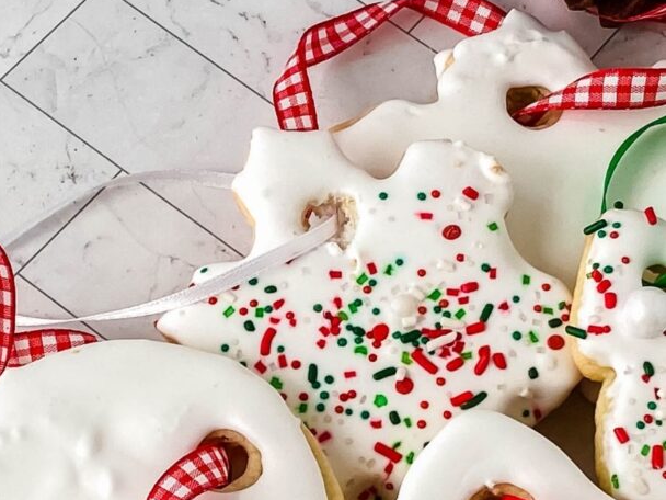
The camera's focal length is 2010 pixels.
Q1. Range to the spot at pixel [496, 253]?
A1. 36.4 cm

Q2. At what distance from the camera does the white iced cookie located at [388, 304] appear?
A2. 36.3 cm

Q3. What is the distance between the camera and the spot at pixel [642, 260]?
A3. 35.9 cm

Q4. What's the camera's distance to the spot at pixel [426, 331]?
A4. 36.2 cm

Q5. So how far away from us is the spot at pixel [532, 491] in this picture?
A5. 34.7 cm

Q6. How far would I have to move to get from the white iced cookie located at [388, 304] to the spot at pixel [532, 491] in a straight line?
A6. 4.4 cm

Q7. What distance separates the spot at pixel [426, 331] from the spot at pixel [642, 260]?
A7. 4.0 cm

